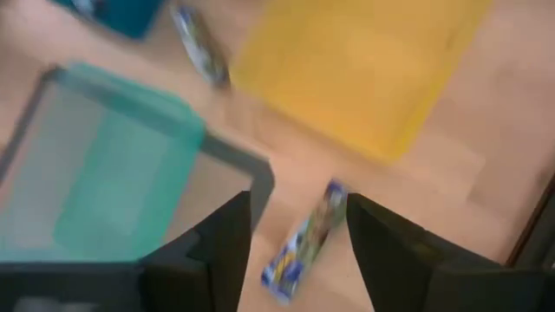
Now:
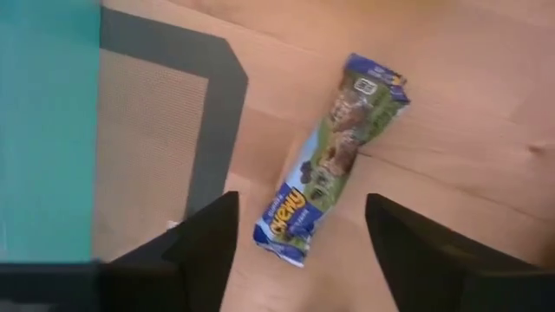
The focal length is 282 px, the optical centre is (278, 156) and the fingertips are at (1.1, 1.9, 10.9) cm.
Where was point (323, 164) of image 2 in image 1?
[309, 237]
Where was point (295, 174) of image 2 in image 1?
[293, 240]
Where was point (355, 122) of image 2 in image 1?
[328, 216]
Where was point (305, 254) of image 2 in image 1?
[291, 295]
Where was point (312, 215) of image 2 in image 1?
[299, 267]
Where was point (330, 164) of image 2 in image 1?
[313, 238]
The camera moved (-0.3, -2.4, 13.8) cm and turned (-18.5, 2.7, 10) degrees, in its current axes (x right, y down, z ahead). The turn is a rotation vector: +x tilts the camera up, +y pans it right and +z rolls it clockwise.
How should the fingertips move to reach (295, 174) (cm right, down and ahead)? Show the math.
Match in image 1: (293, 240)
Lens distortion: small
With the camera's turn undone = (293, 240) rotated by (18.5, -2.7, -10) degrees = (285, 144)
Disparity in y = 144 - 174 = -30 px
Pixels from centre = 144 - 156 = -12 px
Depth = (focal length * move down - pixels from centre * move ahead) / disparity = (282 * (-2.4) - (-12) * 13.8) / (-30) = (-676.8 - (-165.6)) / (-30) = -511.2 / (-30) = 17.0 cm
Right of the camera = (x - centre x) * depth / focal length = (295 - 278) * 17.0 / 282 = 1.0 cm
Down from the camera = (y - centre y) * depth / focal length = (174 - 156) * 17.0 / 282 = 1.1 cm
From the fingertips = (right, down, depth) - fingertips = (1.0, 1.1, 17.0) - (1.1, 1.9, 10.9) = (-0.1, -0.8, 6.1) cm
Between the fingers? no
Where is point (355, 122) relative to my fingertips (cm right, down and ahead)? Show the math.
Match in image 1: (328, 216)
Lens distortion: small
With the camera's turn undone = (328, 216) rotated by (18.5, -2.7, -10) degrees = (315, 116)
Disparity in x = 315 - 355 = -40 px
Pixels from centre = 315 - 278 = 37 px
Depth = (focal length * move right - pixels from centre * move ahead) / disparity = (282 * (-0.3) - 37 * 13.8) / (-40) = (-84.6 - 510.6) / (-40) = -595.2 / (-40) = 14.9 cm
Right of the camera = (x - centre x) * depth / focal length = (355 - 278) * 14.9 / 282 = 4.1 cm
Down from the camera = (y - centre y) * depth / focal length = (122 - 156) * 14.9 / 282 = -1.8 cm
From the fingertips = (right, down, depth) - fingertips = (4.1, -1.8, 14.9) - (1.1, 1.9, 10.9) = (3.0, -3.7, 4.0) cm
Between the fingers? no
